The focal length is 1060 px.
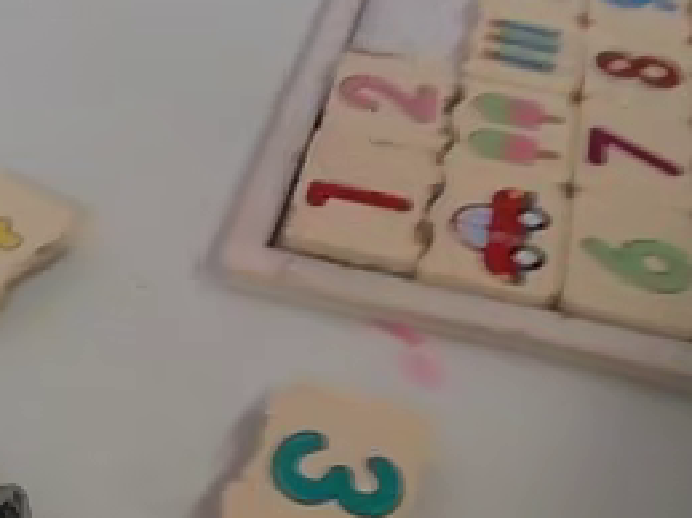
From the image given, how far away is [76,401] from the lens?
0.564 feet

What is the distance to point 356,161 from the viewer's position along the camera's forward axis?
8.80 inches

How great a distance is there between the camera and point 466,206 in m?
0.219

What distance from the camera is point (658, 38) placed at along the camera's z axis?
0.282m

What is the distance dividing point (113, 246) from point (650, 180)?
116 millimetres

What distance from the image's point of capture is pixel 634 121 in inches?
9.88

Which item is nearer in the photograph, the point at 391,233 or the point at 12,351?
the point at 12,351

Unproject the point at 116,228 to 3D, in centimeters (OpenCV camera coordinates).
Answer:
(-4.5, -0.6, 20.5)

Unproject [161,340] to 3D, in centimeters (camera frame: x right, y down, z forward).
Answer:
(-3.3, 1.4, 18.5)

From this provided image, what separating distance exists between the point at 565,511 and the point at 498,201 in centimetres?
7.4

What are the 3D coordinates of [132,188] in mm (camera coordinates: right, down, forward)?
(-43, -14, 215)

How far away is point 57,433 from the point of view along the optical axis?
16.6 cm

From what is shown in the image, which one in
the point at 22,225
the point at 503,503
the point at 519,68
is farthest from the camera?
the point at 519,68

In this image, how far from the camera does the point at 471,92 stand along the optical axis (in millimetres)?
251

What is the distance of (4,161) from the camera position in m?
0.215

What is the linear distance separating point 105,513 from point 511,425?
71mm

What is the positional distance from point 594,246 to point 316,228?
56 mm

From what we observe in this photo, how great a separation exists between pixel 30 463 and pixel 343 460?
5.0 centimetres

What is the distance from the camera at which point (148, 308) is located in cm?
19.0

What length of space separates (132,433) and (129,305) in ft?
0.098

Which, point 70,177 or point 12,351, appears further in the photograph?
point 70,177

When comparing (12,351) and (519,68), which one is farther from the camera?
(519,68)

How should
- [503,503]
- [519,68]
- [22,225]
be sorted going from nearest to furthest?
[503,503] < [22,225] < [519,68]
